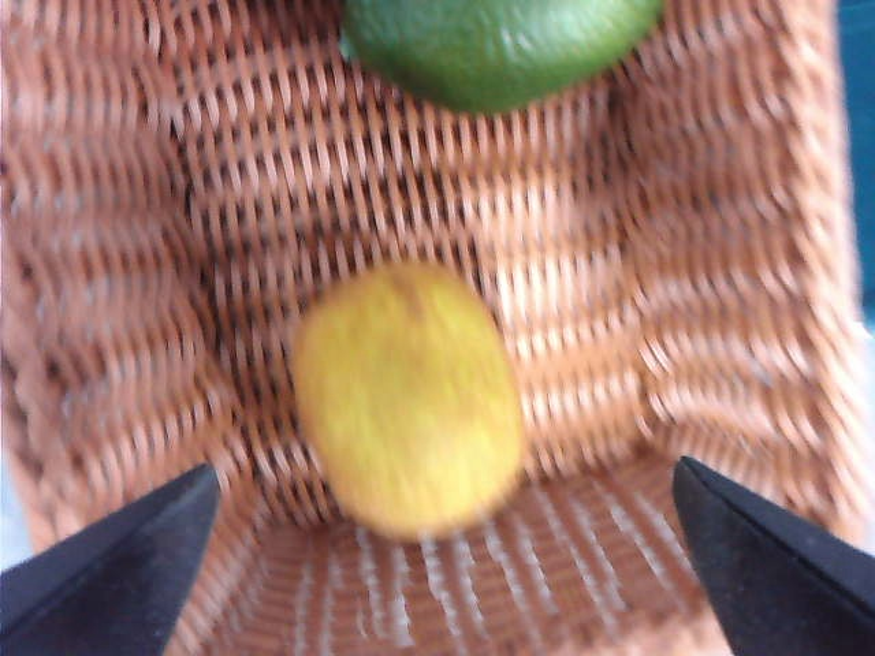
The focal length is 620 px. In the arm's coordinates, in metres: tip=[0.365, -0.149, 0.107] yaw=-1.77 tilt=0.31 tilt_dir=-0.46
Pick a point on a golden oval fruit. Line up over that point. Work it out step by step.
Golden oval fruit: pixel (408, 399)
Spot straight below the gripper: (443, 447)
Error right in the image ~ -0.008 m
Error up in the image ~ 0.012 m
Image right, in the arm's axes = (cos(yaw), sin(yaw)) = (cos(-1.77), sin(-1.77)) = (-0.198, -0.980)
Image up, in the arm's axes = (-sin(yaw), cos(yaw)) = (0.980, -0.198)
Move = error right * image right + error up * image up = -0.008 * (-0.198, -0.980) + 0.012 * (0.980, -0.198) = (0.013, 0.005) m
New position = tip + move = (0.365, -0.149) + (0.013, 0.005) = (0.378, -0.144) m
Length of the move = sqrt(0.013**2 + 0.005**2) = 0.014 m
Lined up already (within 0.02 m)? 0.014 < 0.02, so yes
